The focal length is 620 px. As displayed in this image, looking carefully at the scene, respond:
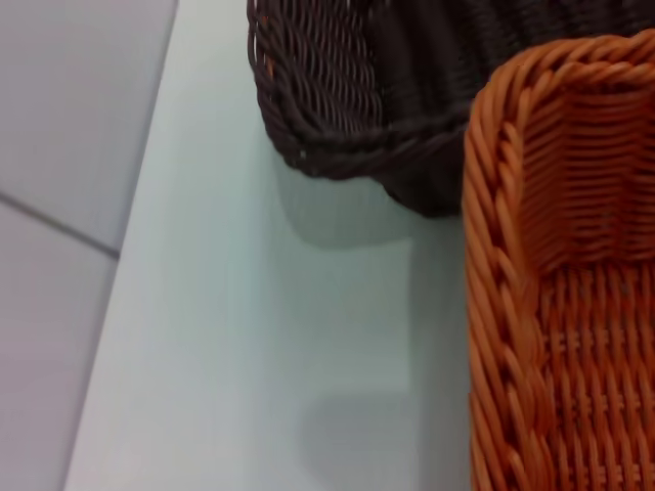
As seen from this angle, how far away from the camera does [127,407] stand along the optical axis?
366mm

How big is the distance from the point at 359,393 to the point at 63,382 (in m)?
0.174

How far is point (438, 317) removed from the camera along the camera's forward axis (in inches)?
12.69

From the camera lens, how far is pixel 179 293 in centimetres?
38.2

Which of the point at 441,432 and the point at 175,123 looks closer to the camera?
the point at 441,432

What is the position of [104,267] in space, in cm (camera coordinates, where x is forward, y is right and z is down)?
(39.7, -13.7, 1.2)

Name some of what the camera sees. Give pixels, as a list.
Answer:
- brown basket (338, 92)
- orange basket (573, 307)

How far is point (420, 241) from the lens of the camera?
0.339m

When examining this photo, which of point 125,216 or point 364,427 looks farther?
point 125,216

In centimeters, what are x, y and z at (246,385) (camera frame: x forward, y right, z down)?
(35.0, -4.2, 7.7)

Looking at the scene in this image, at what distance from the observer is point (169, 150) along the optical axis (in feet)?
1.389

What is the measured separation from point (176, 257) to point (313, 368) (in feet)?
0.386

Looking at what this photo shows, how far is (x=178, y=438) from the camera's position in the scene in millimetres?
350

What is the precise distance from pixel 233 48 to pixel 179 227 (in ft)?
0.443

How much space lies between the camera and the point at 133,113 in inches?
16.74

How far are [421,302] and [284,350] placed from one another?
8.2 centimetres

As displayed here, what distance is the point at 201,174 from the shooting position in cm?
40.8
